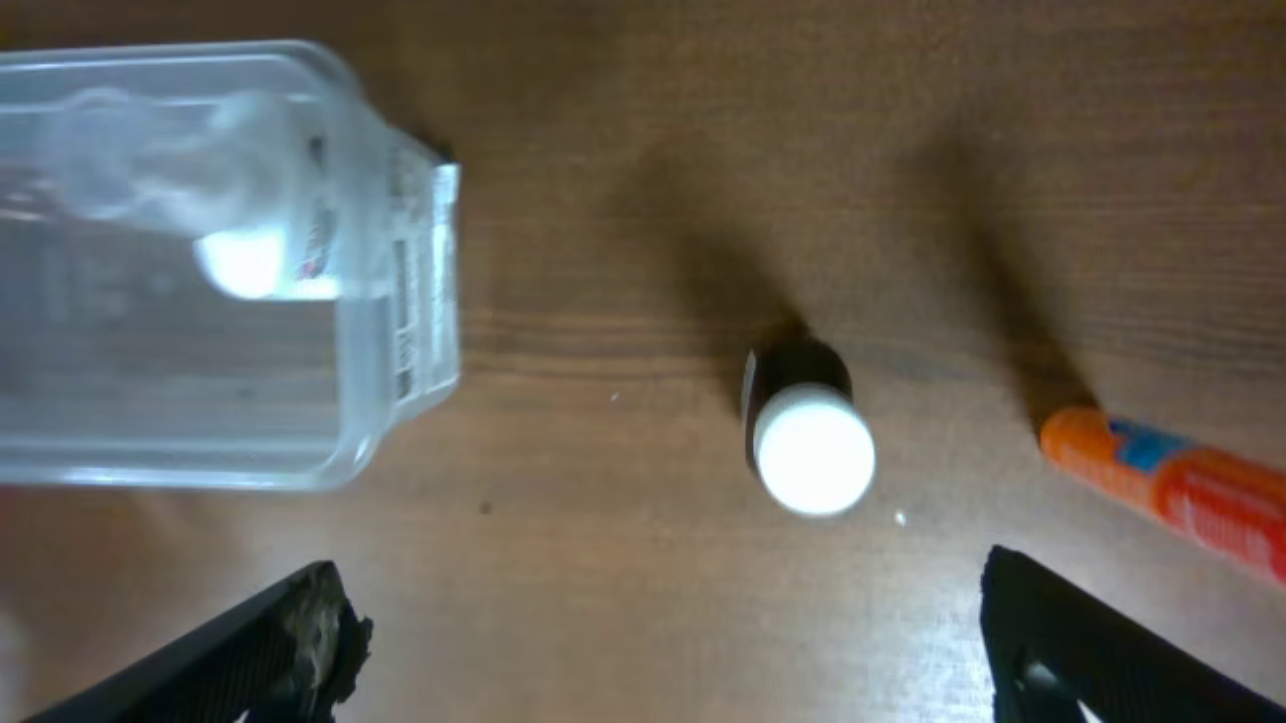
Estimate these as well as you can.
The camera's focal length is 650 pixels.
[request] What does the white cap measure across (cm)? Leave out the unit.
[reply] 3
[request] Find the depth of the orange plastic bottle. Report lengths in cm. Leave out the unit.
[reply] 17
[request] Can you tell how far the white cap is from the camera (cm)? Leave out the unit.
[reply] 16
